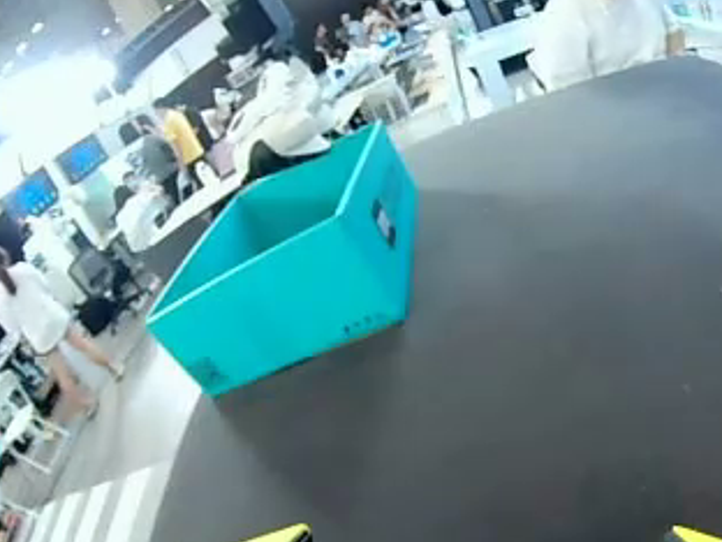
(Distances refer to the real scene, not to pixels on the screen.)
spatial distance pixel x=475, y=536 to pixel x=281, y=12: 664 mm
straight-line distance pixel x=369, y=269 to pixel x=91, y=297: 5472 mm
Euclidean pixel x=98, y=434–pixel x=91, y=181: 3786 mm
pixel x=711, y=323 camera depth: 304 mm
pixel x=91, y=181 vs pixel x=98, y=434 closest: pixel x=98, y=434
pixel x=281, y=12/pixel x=91, y=297 farther from lens: pixel x=91, y=297
pixel x=475, y=536 range from camera: 280 mm
